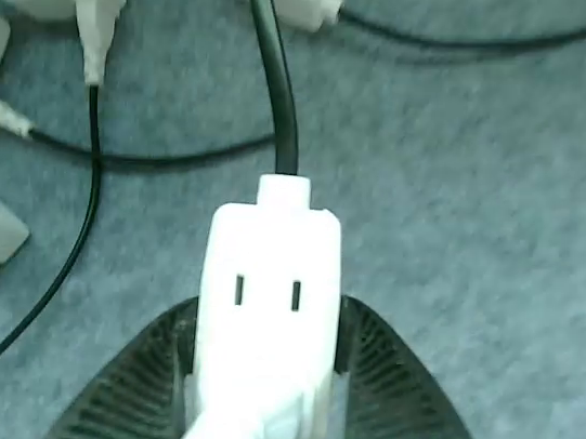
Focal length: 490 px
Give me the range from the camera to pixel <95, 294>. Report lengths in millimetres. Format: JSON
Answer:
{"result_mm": 236}
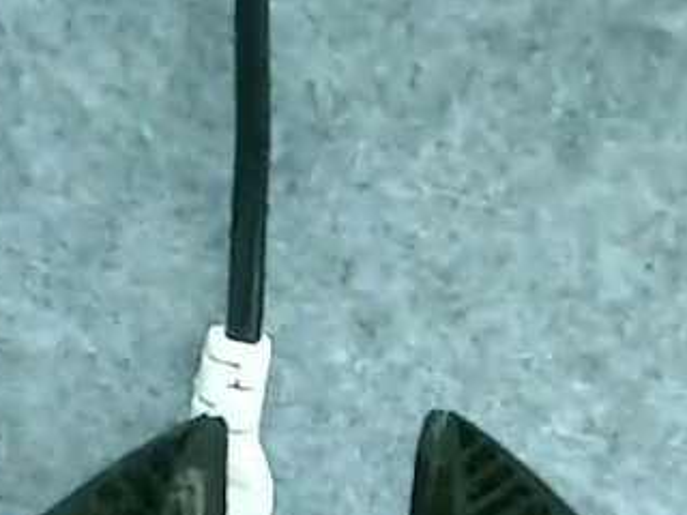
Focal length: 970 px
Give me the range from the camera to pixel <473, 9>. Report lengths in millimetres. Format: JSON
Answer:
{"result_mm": 133}
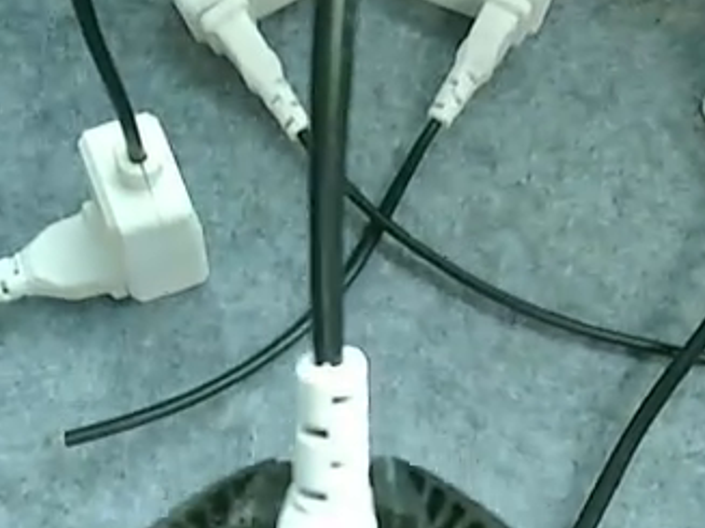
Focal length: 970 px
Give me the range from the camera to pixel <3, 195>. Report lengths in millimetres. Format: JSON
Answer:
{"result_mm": 267}
